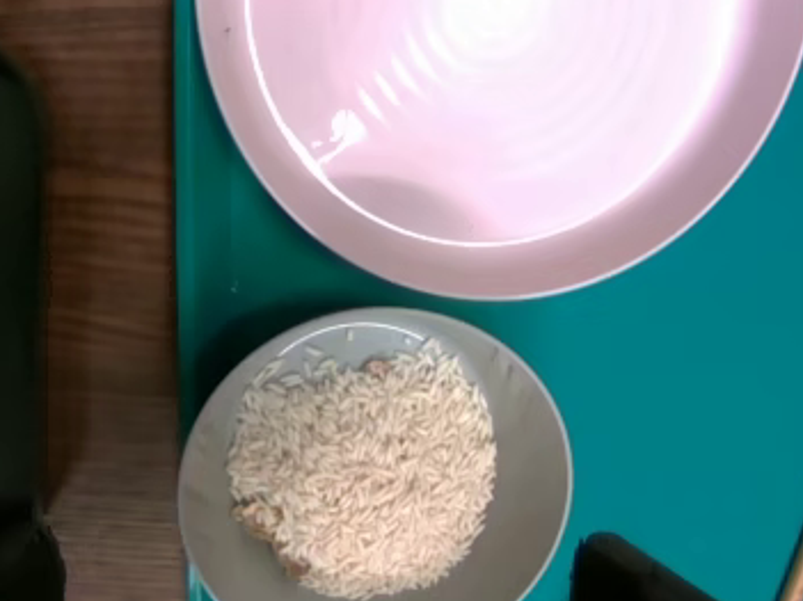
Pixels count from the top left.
Query: Would the fingertips end up beyond the teal tray @ (696, 357) if the gripper moved forward exactly 26 cm?
Result: Yes
Query: Taking the teal tray @ (696, 357) as the fixed target, in which direction, right or left, must the bowl @ (504, 55) travel within the frame?
Result: Right
Query: Should the bowl @ (504, 55) go down or up in the frame in order to reach the teal tray @ (696, 357)?
Result: Down
